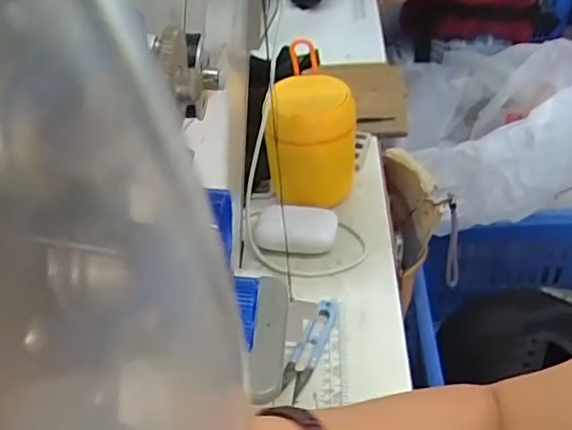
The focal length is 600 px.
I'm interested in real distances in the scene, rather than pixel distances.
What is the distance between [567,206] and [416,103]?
316 mm

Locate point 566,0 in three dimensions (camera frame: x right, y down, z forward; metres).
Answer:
(0.781, -0.596, 1.671)

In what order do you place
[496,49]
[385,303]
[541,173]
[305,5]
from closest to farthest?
[385,303]
[541,173]
[305,5]
[496,49]

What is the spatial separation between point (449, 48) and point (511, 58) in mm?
128

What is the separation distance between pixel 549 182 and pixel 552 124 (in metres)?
0.074

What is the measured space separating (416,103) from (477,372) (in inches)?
20.97

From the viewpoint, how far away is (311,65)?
675 millimetres

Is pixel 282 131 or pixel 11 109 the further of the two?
pixel 282 131

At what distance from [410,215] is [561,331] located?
0.722ft

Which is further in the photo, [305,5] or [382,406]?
[305,5]

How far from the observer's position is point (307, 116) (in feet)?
1.898

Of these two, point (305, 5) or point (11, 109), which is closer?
point (11, 109)

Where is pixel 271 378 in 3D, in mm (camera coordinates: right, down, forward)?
(-10, 110, 402)

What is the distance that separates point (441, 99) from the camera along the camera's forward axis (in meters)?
1.099

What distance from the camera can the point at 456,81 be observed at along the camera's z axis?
3.651 ft

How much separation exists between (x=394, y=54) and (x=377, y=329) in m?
0.832

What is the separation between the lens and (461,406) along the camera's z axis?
0.352 m

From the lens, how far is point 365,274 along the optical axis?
1.885ft

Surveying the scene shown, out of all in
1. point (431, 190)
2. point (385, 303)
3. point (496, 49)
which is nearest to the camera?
point (385, 303)

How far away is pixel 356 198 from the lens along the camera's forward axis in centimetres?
66.1

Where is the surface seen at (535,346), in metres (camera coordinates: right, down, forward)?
(0.278, 0.147, 0.667)

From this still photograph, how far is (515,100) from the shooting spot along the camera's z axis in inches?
39.11

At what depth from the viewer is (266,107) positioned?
602 mm
